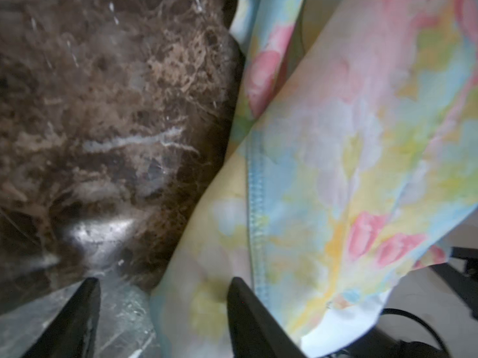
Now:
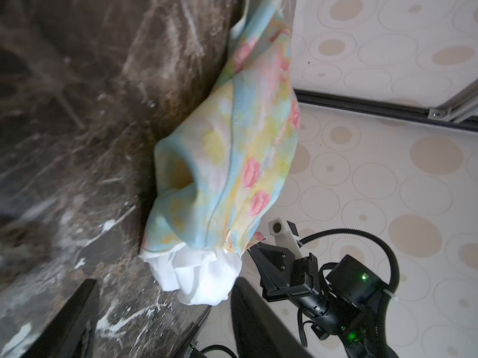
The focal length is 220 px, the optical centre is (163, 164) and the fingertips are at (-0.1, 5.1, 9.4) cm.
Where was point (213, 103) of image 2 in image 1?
[207, 220]
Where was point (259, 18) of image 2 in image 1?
out of view
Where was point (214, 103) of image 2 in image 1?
[209, 219]
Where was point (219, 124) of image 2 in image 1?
[223, 255]
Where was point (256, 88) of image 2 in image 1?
[299, 148]
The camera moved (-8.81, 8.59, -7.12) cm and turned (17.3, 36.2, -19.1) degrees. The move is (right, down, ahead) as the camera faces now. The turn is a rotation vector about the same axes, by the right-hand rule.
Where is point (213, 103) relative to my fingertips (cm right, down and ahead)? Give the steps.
In image 1: (207, 220)
Lens distortion: small
Without the rotation = (207, 220) rotated by (-17.3, -36.2, 19.1) degrees = (16, 300)
Parallax in x = 16 - 213 = -197 px
Pixels from centre = 16 - 163 = -147 px
Depth = (focal length · move right - pixels from centre · move ahead) / parallax = (220 · (-8.81) - (-147) · (-7.12)) / (-197) = (-1938.2 - 1046.64) / (-197) = -2984.84 / (-197) = 15.2 cm
Right of the camera ≈ 3.4 cm
Down from the camera ≈ -4.0 cm
Offset = (right, down, depth) - fingertips = (3.4, -4.0, 15.2) - (-0.1, 5.1, 9.4) = (3.5, -9.1, 5.8) cm
Would closing now pinch that exact spot? no
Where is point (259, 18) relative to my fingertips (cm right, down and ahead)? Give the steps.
In image 1: out of view, so can't triangulate
Depth by eye ≈ 18.7 cm
Right of the camera ≈ 8.2 cm
Down from the camera ≈ -11.7 cm
Offset = (right, down, depth) - fingertips = (8.2, -11.7, 18.7) - (-0.1, 5.1, 9.4) = (8.3, -16.8, 9.3) cm
Would closing now pinch that exact spot? no
